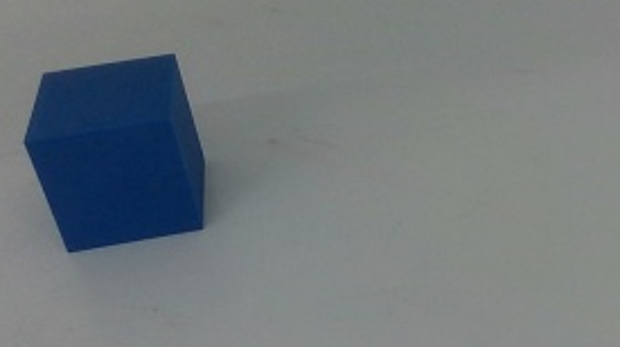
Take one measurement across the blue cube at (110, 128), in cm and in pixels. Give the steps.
Physical span ≈ 6.8 cm
Opposite edges: (99, 66), (130, 241)
Apparent span = √((130 - 99)² + (241 - 66)²) = 178 px
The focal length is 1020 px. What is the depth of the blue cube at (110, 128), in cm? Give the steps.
Depth = focal length × physical span / apparent span = 1020 × 6.8 / 178 = 39.0 cm
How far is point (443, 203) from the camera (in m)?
0.391
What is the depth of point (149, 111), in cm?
36.3
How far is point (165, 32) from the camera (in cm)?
54.0
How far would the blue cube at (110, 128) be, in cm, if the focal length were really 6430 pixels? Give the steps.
Depth = focal length × physical span / apparent span = 6430 × 6.8 / 178 = 245.6 cm
